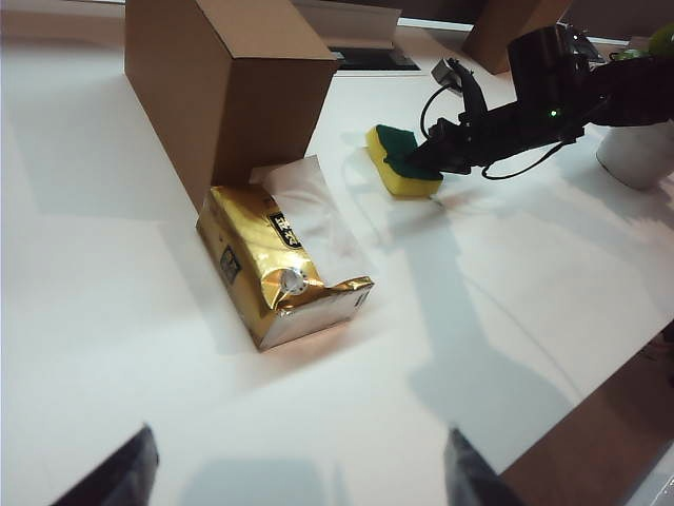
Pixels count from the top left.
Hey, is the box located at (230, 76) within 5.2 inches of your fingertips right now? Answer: nope
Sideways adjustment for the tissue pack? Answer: left: 1.5 inches
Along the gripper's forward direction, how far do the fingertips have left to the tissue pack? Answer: 9.1 inches
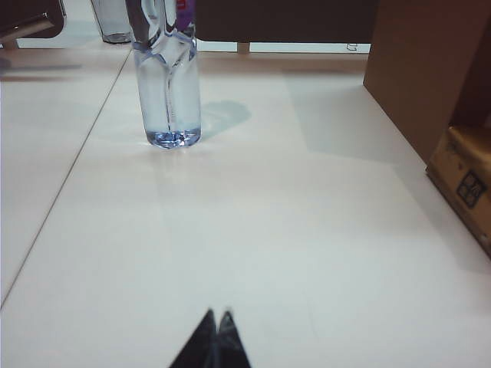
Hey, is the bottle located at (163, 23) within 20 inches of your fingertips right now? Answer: yep
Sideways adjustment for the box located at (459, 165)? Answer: right: 7.6 inches
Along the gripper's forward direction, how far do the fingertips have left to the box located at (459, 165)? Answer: 8.6 inches
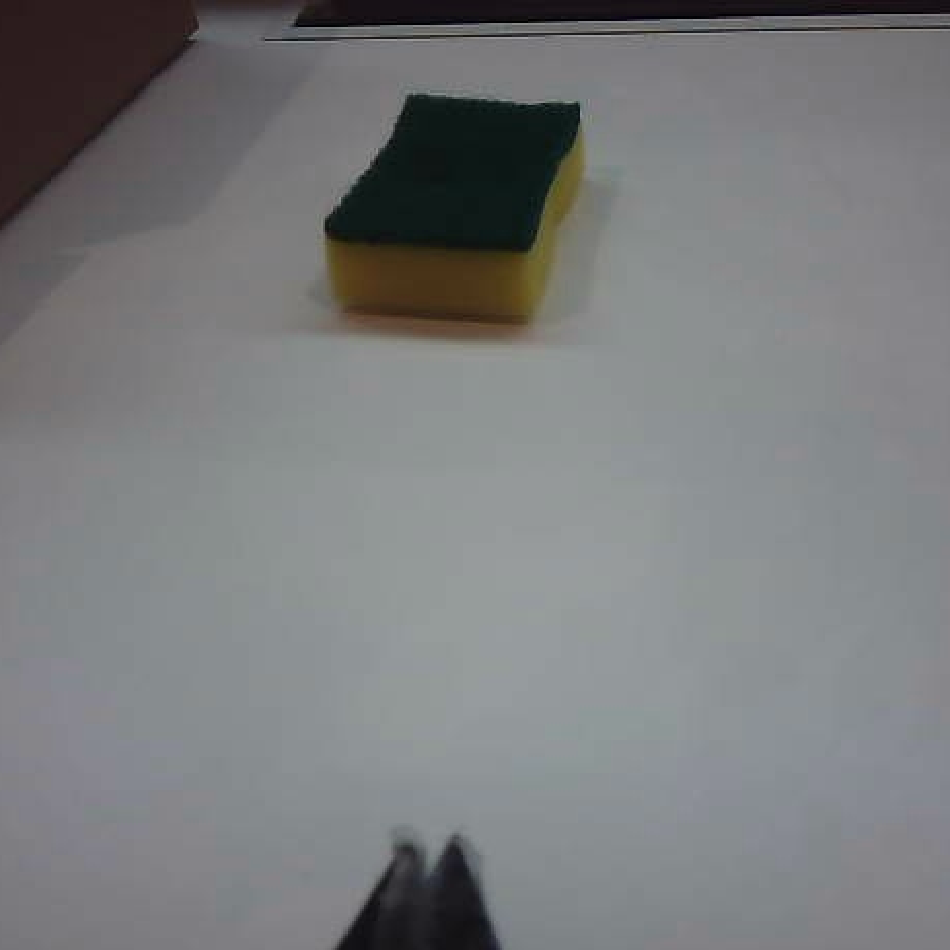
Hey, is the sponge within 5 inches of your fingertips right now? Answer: nope
